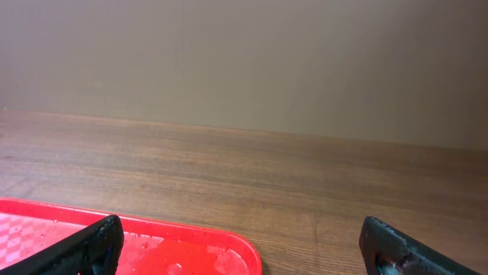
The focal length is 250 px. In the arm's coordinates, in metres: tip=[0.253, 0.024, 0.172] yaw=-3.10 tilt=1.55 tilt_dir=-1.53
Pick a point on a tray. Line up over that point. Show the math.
Tray: pixel (168, 248)
Going straight down, the gripper lands: below the image
Offset right in the image: about -0.080 m
Offset up in the image: about 0.139 m
Image right, in the arm's axes = (cos(yaw), sin(yaw)) = (cos(-3.10), sin(-3.10)) = (-0.999, -0.042)
Image up, in the arm's axes = (-sin(yaw), cos(yaw)) = (0.042, -0.999)
Move = offset right * image right + offset up * image up = -0.080 * (-0.999, -0.042) + 0.139 * (0.042, -0.999) = (0.086, -0.136) m
Target = tip + move = (0.253, 0.024) + (0.086, -0.136) = (0.339, -0.112) m
Length of the move = sqrt(0.086^2 + (-0.136)^2) = 0.161 m
Lined up to begin with (within 0.02 m)? 0.161 >= 0.02, so no
